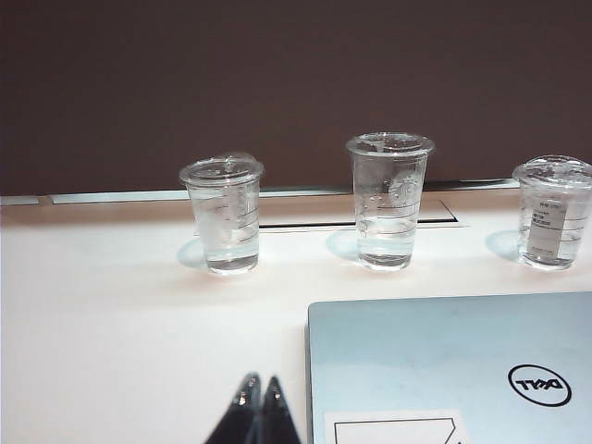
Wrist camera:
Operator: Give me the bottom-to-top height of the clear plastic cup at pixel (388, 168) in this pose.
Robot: 14.6 cm
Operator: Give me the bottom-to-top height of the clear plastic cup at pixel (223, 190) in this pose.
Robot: 12.4 cm
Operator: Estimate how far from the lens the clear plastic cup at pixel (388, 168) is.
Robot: 43.9 cm
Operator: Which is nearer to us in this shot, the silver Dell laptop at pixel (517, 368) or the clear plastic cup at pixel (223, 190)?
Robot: the silver Dell laptop
